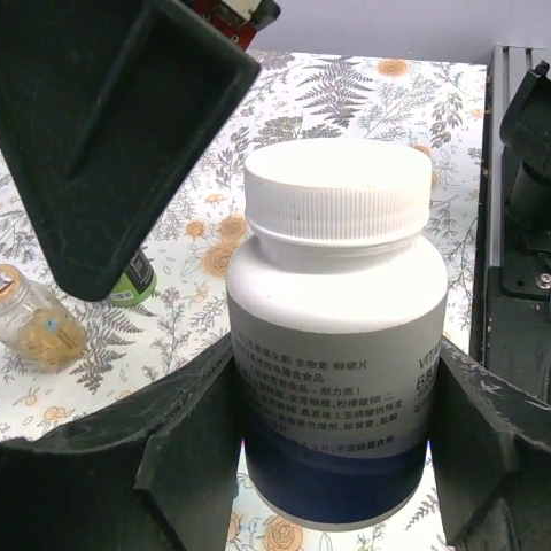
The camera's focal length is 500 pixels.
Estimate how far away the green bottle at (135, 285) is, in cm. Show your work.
Actual size ≈ 4.6 cm
Endpoints: (123, 305), (150, 263)
Size in pixels = √((150 − 123)² + (305 − 263)²) = 50 px
Distance = focal length × actual size / size in pixels = 500 × 4.6 / 50 = 46.0 cm
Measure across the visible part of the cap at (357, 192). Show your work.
Actual size ≈ 3.6 cm
Endpoints: (245, 192), (429, 192)
Size in pixels = 429 − 245 = 184 px
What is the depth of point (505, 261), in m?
0.451
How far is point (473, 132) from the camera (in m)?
0.574
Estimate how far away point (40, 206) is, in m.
0.119
